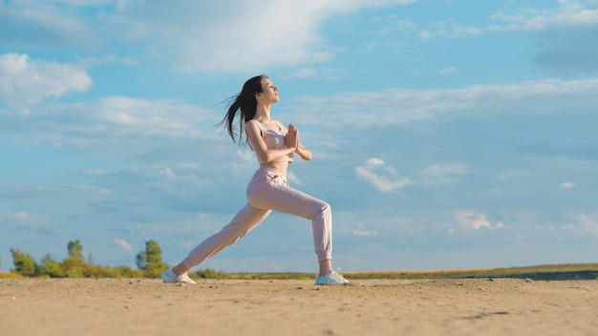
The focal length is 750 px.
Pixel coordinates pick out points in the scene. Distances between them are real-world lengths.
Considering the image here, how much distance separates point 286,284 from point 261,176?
214cm

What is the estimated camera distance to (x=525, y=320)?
27.4 feet

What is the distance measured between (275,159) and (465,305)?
11.1ft

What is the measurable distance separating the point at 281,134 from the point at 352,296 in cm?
272

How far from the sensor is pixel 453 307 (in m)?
9.22

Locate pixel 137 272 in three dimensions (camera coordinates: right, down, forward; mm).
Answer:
(-4541, 2934, 21141)

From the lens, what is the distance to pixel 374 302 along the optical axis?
9.39m

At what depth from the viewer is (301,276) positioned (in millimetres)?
17688

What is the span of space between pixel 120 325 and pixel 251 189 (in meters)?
3.91

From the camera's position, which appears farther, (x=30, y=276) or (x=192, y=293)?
(x=30, y=276)

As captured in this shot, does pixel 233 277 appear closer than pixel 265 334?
No

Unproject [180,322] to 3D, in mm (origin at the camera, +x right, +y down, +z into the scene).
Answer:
(-1181, 1532, 7484)

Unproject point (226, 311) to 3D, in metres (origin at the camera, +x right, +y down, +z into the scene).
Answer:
(-0.78, 1.55, 8.13)

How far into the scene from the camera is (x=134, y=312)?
8023 mm

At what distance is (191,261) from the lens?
11.6m

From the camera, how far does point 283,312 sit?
806 cm

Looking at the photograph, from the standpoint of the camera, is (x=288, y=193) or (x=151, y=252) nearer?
(x=288, y=193)

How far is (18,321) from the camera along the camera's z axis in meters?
7.62

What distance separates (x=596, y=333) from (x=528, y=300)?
3.36m

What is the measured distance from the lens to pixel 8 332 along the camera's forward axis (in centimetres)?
711

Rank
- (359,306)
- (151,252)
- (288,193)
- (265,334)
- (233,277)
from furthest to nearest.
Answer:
(151,252)
(233,277)
(288,193)
(359,306)
(265,334)

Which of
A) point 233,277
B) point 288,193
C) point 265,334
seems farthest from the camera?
point 233,277

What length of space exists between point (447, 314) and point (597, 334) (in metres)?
1.58
